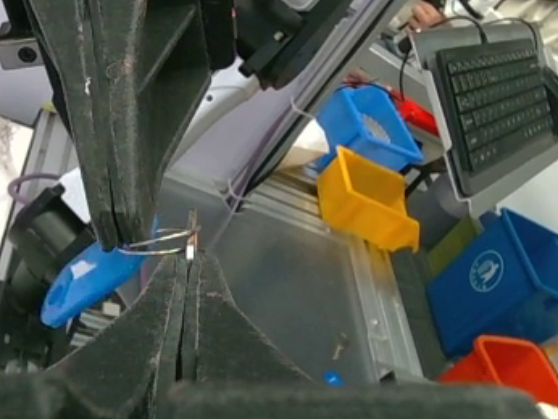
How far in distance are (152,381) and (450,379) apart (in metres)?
2.01

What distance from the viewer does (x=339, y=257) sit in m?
0.99

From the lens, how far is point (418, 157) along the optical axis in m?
1.14

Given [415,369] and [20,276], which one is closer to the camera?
[20,276]

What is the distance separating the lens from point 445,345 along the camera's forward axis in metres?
2.40

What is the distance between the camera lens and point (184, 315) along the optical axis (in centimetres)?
10.4

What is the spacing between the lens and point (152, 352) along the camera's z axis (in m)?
0.09

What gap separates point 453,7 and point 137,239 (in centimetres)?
137.9

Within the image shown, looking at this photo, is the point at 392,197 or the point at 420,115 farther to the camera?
the point at 420,115

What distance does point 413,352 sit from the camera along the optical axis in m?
0.94

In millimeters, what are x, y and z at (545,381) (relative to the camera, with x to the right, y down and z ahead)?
(792, 512, 1976)

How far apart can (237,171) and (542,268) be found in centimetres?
185.3

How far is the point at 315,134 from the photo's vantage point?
1055 mm

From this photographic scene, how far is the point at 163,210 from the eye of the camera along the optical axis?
834 millimetres

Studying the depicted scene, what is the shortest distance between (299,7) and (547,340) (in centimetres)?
227.9

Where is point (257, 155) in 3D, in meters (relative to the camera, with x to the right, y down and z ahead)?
(-0.032, -0.077, 0.897)

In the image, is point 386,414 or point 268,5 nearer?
point 386,414
